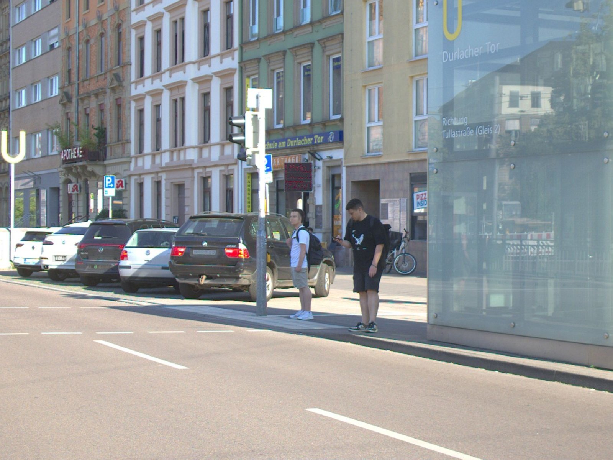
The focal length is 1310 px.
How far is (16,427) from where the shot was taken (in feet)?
30.7

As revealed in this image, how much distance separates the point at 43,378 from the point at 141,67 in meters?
53.1

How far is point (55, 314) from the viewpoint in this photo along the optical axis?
20509 millimetres

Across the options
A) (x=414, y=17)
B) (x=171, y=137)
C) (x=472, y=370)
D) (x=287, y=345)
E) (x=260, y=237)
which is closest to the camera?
(x=472, y=370)

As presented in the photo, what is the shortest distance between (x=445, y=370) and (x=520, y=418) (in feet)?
10.6

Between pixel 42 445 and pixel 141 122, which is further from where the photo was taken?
pixel 141 122

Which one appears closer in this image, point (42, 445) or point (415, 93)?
point (42, 445)

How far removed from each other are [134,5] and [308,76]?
21084 millimetres

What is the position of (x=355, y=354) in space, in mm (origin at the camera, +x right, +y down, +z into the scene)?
(553, 1401, 14831)

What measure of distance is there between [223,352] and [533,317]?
3.53m

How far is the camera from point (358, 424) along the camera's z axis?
32.1ft

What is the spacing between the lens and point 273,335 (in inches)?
680

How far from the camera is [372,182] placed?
42.7m

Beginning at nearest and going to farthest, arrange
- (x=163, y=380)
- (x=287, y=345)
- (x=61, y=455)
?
(x=61, y=455), (x=163, y=380), (x=287, y=345)

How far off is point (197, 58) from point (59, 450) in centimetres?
4913

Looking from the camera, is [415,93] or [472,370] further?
[415,93]

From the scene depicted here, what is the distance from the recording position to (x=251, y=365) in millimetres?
13615

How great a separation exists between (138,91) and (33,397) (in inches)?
2148

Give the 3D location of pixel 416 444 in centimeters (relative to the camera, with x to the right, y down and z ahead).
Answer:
(76, 146, 900)

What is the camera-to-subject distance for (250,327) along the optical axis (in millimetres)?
18586

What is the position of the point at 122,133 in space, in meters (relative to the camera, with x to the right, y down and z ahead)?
(-9.40, -4.88, 67.04)

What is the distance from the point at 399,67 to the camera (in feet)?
132

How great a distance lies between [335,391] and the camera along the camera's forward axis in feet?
38.2
